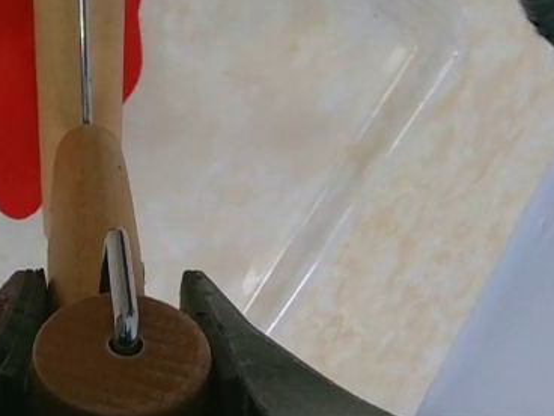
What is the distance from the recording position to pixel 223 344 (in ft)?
0.335

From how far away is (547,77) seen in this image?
1.612 ft

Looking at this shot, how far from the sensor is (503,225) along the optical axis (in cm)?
57.8

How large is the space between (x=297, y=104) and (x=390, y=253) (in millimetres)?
181

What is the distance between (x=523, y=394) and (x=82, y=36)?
56.2cm

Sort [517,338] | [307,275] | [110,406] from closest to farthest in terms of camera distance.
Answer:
[110,406], [307,275], [517,338]

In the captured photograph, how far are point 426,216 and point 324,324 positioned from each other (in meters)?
0.106

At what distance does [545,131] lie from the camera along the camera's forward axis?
53.3 cm

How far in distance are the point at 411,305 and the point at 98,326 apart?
0.485 m

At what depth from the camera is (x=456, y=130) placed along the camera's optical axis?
461 millimetres

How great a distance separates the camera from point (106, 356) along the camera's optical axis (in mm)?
93

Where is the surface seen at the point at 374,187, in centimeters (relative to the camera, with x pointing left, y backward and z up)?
(-5.9, -43.9, 1.3)

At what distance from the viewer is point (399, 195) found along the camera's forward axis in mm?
461

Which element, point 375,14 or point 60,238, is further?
point 375,14

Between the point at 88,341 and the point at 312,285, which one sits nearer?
the point at 88,341

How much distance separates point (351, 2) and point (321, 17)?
0.063 feet

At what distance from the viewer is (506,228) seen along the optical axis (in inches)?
23.03

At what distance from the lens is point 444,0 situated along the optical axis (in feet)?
1.253

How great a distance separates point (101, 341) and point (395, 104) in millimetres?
333

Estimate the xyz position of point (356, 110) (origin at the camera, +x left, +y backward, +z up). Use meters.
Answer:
(-0.042, -0.386, 0.055)

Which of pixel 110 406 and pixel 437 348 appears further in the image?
pixel 437 348

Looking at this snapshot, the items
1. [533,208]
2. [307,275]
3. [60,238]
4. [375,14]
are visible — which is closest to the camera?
[60,238]

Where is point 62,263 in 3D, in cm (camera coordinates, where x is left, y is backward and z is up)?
(4.7, -13.6, -1.2)
